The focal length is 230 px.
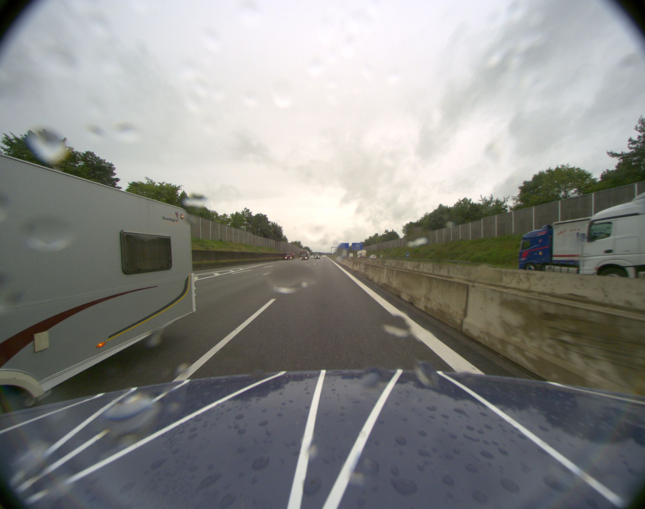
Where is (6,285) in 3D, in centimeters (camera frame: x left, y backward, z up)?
(269, -192, -24)

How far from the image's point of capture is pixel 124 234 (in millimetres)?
3062

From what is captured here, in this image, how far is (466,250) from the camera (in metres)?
46.7

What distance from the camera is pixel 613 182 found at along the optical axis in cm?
2825

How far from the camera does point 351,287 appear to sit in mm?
10642

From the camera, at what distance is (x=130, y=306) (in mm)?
3110

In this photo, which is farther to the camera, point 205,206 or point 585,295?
point 205,206

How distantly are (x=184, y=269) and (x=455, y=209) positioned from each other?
68006 mm

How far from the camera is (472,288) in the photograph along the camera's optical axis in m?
9.84

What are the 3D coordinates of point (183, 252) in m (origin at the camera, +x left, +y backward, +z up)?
(2.66, -4.30, 0.08)

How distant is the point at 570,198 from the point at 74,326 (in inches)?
1878

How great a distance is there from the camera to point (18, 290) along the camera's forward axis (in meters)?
1.98

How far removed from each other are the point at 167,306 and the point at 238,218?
240 feet

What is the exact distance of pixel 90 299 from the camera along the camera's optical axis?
8.45 ft

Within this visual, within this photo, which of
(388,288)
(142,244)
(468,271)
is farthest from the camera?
(468,271)

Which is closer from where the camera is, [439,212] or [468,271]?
[468,271]

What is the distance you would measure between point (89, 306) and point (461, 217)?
67317 mm

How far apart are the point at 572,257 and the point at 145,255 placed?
22.9 metres

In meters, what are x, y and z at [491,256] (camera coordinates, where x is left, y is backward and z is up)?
(-26.84, -36.20, 0.02)

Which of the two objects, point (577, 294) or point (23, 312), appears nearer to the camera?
point (23, 312)

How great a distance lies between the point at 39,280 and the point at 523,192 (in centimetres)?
5621

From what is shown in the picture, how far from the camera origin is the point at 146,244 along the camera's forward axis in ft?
11.3

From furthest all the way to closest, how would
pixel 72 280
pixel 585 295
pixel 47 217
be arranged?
pixel 585 295 > pixel 72 280 > pixel 47 217
